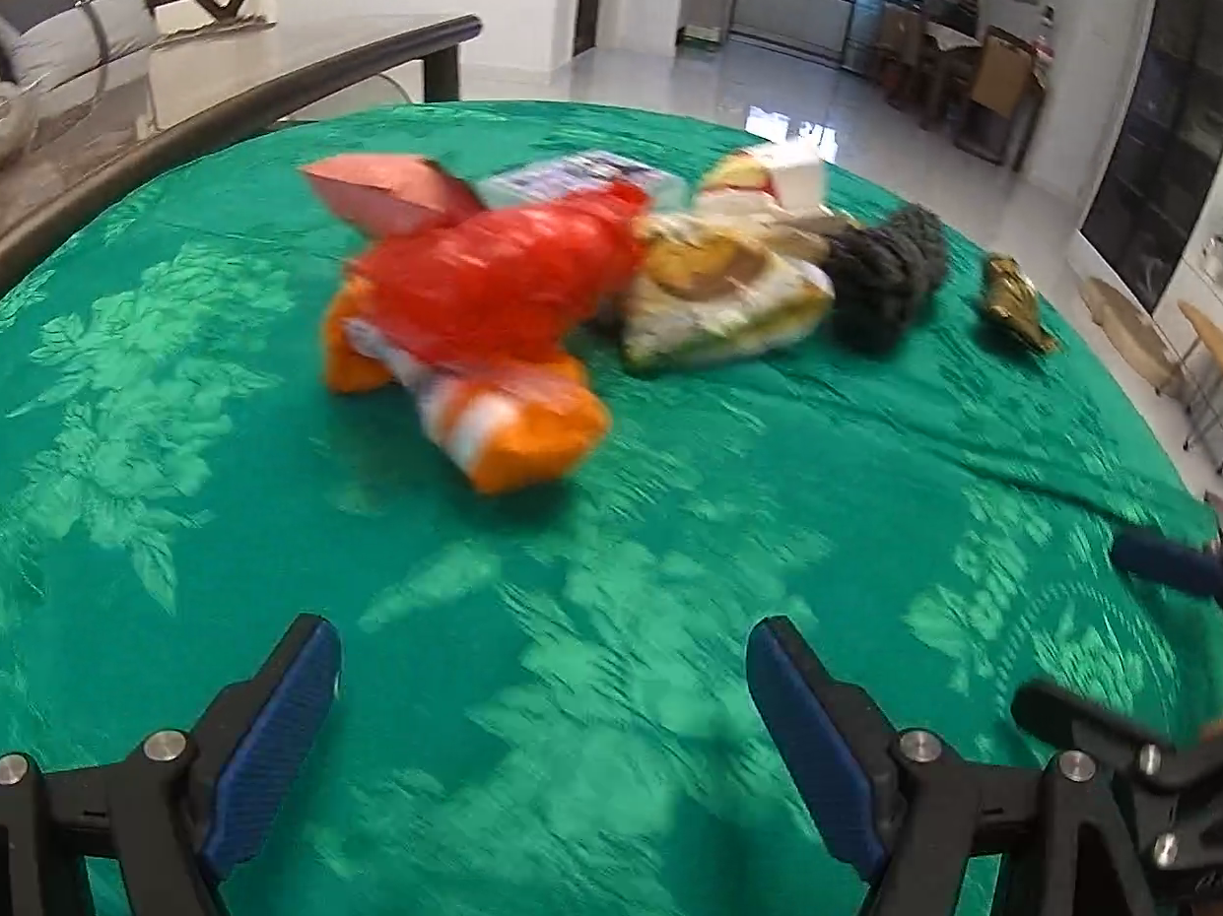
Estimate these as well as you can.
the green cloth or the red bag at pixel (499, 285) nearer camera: The green cloth.
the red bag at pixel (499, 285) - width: 4.0cm.
